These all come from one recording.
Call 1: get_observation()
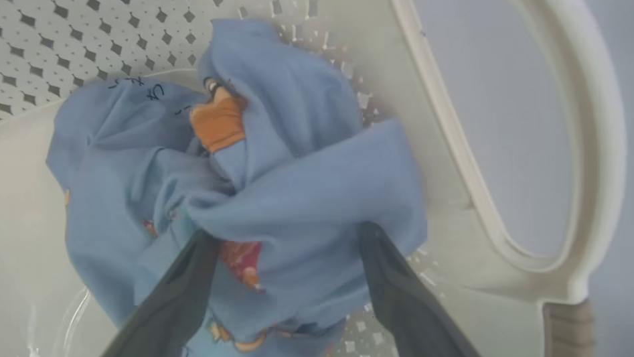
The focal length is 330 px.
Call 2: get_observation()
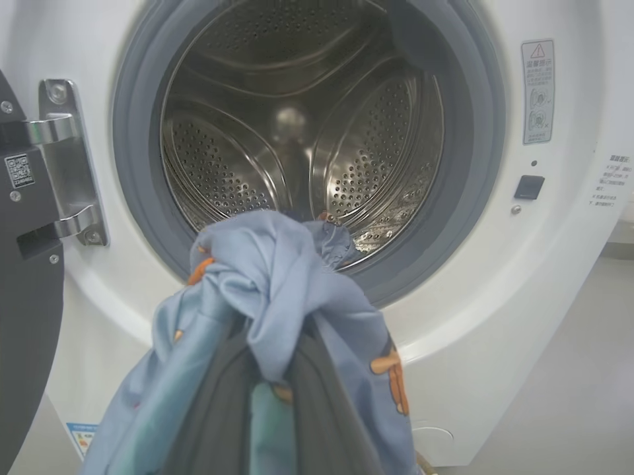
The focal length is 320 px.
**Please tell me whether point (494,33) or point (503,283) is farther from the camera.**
Point (503,283).

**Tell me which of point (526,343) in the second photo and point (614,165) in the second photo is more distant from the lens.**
Point (526,343) in the second photo.

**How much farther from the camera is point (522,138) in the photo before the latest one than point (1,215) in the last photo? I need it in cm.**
11 cm.

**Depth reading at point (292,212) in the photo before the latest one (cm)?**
~9 cm.

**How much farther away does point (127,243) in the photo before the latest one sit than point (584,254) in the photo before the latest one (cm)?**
~2 cm.

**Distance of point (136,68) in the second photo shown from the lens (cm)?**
~23 cm.

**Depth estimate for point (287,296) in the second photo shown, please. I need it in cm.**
~9 cm.

